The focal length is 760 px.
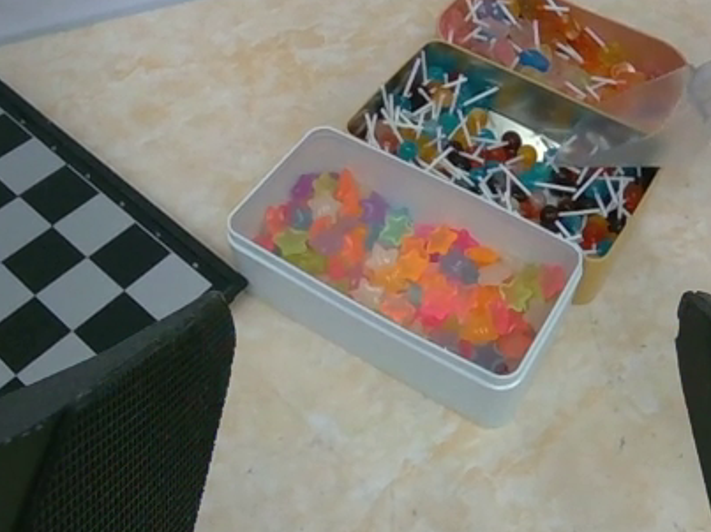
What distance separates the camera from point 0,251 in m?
0.490

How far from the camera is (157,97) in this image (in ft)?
1.922

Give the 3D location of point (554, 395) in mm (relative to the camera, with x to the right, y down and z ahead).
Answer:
(116, 75, 439)

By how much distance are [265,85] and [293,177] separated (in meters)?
0.130

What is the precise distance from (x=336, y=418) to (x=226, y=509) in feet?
0.240

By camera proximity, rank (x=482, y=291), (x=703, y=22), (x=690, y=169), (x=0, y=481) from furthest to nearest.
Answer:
(x=703, y=22)
(x=690, y=169)
(x=482, y=291)
(x=0, y=481)

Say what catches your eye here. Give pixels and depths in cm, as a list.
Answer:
- candies (427, 270): 47.3 cm
- gold tin (595, 270): 44.5 cm

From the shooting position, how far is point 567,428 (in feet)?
1.402

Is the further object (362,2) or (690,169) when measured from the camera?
(362,2)

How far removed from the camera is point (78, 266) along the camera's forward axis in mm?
480

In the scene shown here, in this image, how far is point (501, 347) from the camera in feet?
1.430

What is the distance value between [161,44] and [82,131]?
10.1cm

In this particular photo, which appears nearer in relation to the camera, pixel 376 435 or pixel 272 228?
pixel 376 435

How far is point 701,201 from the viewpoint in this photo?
50.8 centimetres

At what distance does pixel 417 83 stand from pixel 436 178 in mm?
116

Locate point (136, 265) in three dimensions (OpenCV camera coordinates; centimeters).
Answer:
(-12.9, -0.1, 47.9)

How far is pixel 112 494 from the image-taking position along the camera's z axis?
102 mm

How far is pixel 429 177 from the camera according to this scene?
1.502 ft
